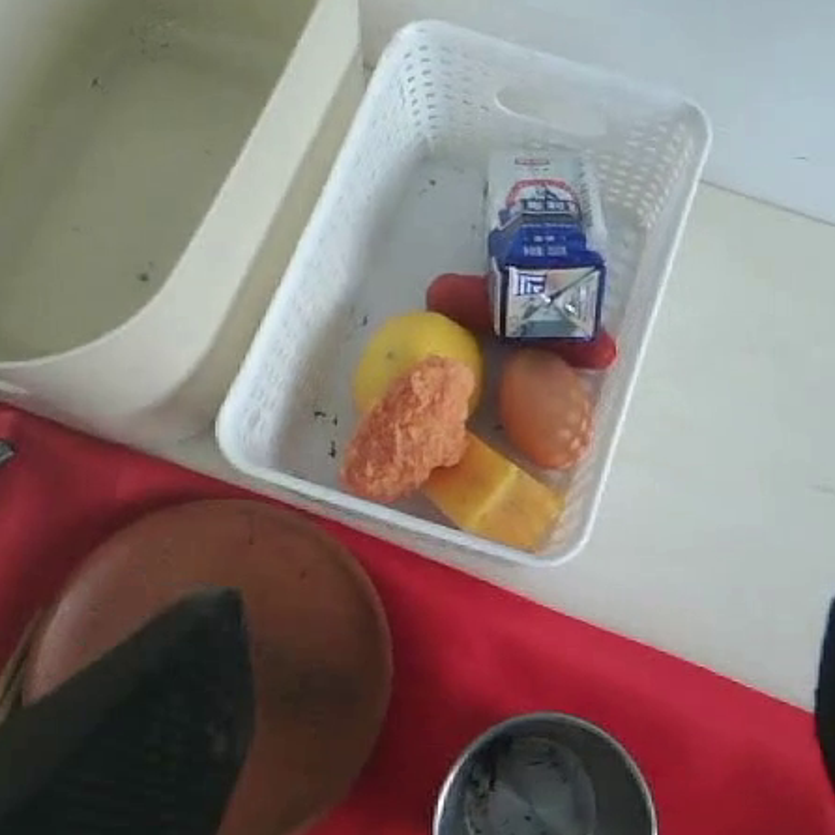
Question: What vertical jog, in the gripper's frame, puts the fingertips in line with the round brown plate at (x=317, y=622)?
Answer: 15.8 cm down

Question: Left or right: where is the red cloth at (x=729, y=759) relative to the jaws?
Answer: right

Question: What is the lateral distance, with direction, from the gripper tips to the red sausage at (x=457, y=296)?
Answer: 3.2 cm left

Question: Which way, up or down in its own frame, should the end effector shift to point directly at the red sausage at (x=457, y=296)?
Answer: down

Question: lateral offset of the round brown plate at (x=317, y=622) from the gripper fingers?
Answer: 9.2 cm left

